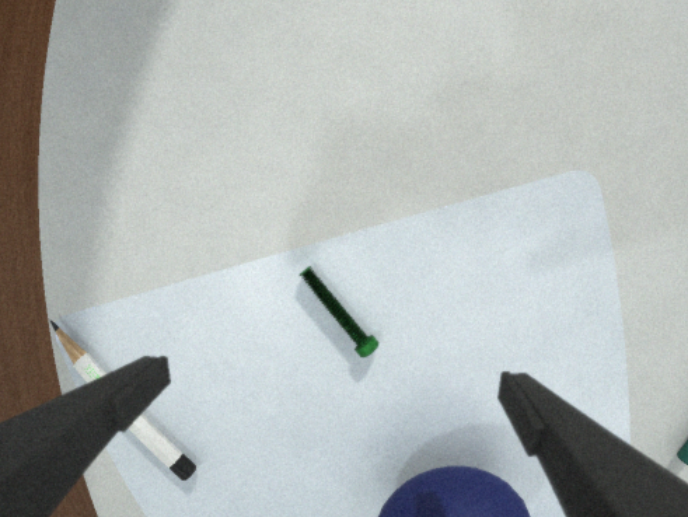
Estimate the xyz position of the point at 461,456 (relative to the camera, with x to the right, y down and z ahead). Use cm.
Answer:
(5.2, 9.0, 18.2)

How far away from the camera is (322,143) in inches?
6.43

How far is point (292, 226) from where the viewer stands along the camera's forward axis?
17.0 centimetres

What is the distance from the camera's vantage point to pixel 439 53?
6.00 inches

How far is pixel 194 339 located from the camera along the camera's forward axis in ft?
0.60

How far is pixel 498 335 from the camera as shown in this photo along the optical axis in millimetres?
170

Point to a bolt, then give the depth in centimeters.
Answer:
(341,314), 16.8 centimeters

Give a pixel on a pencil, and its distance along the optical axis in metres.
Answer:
(142, 425), 0.187 metres

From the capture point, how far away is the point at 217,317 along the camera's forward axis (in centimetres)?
18.0

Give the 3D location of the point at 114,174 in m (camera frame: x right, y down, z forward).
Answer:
(-0.101, -0.035, 0.174)

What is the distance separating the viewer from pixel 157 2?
0.519ft

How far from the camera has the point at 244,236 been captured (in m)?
0.17

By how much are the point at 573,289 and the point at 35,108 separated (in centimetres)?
126.7

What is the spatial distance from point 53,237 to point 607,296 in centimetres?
25.4
